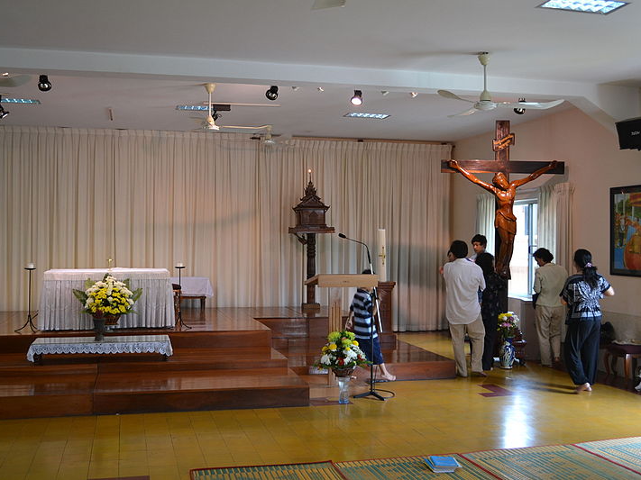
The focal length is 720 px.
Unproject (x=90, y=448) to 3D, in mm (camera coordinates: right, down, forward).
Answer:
(-1868, 1700, 5837)

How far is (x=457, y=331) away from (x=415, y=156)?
17.1ft

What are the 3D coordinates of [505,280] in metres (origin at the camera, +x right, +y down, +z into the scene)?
(2.46, 0.54, 9.65)

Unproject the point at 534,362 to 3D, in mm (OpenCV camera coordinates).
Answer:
(2997, 1720, 10169)

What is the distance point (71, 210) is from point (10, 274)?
1414 mm

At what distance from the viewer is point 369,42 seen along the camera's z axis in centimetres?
666

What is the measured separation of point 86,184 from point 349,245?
4.70 meters

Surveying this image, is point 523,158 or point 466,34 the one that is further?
point 523,158

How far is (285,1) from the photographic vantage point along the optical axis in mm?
5540

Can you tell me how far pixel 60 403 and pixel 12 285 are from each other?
542cm

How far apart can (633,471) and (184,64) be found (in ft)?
17.7

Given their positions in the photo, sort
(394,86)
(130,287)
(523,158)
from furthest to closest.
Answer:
(523,158)
(130,287)
(394,86)

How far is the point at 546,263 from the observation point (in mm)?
9434

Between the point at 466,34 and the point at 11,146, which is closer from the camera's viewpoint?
the point at 466,34

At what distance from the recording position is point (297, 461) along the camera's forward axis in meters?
5.51

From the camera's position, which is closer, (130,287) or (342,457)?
(342,457)

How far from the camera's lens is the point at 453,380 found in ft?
29.2

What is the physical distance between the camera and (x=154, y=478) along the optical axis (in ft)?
16.8

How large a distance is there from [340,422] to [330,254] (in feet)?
21.1

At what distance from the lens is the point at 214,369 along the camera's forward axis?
8.24m

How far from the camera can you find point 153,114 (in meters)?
10.8

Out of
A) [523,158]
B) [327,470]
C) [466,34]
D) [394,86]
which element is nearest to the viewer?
[327,470]

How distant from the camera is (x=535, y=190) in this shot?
10742 millimetres
